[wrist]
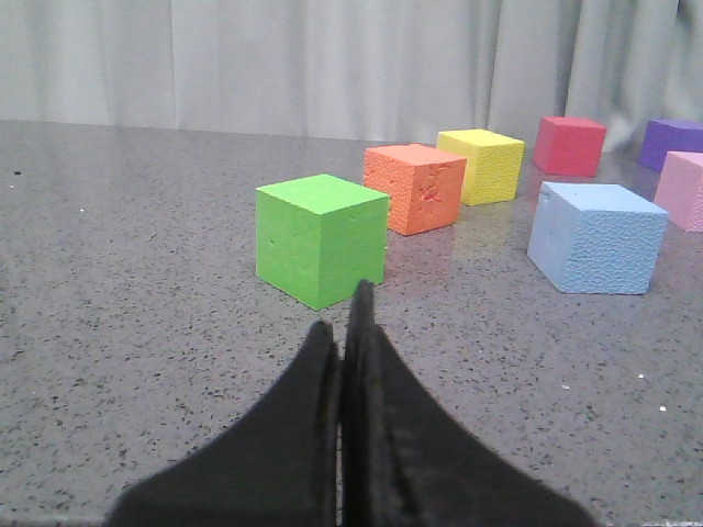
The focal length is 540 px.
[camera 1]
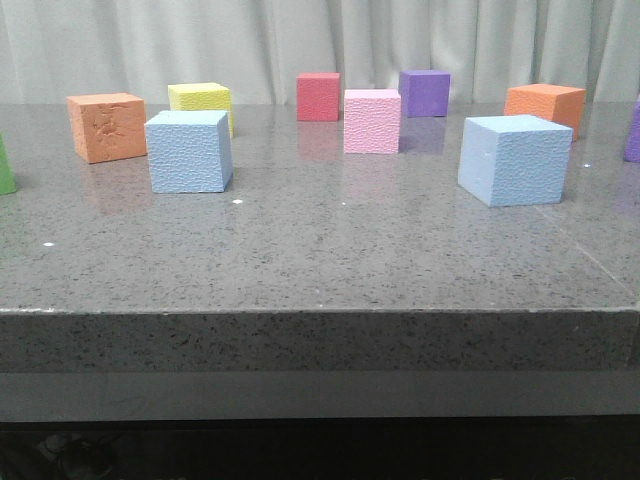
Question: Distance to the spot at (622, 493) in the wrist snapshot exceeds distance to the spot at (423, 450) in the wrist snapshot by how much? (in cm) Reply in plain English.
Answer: The additional distance from the camera to the spot at (622, 493) in the wrist snapshot, beyond the spot at (423, 450) in the wrist snapshot, is 13.8 cm.

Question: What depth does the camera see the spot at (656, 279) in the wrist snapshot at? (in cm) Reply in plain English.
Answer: The spot at (656, 279) in the wrist snapshot appears at a camera distance of 39.0 cm.

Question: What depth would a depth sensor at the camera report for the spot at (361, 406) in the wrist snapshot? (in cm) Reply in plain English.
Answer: The image puts the spot at (361, 406) in the wrist snapshot at a depth of 9.1 cm.

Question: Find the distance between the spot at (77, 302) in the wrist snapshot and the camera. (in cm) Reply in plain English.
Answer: Measured from the camera, the spot at (77, 302) in the wrist snapshot is 31.4 cm away.

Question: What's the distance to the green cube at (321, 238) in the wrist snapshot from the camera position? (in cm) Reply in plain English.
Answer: The camera depth at the green cube at (321, 238) in the wrist snapshot is 30.3 cm.

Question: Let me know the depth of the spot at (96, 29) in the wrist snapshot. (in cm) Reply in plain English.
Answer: Measured from the camera, the spot at (96, 29) in the wrist snapshot is 71.8 cm away.

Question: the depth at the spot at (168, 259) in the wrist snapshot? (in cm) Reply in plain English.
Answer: The spot at (168, 259) in the wrist snapshot has a depth from the camera of 37.3 cm.

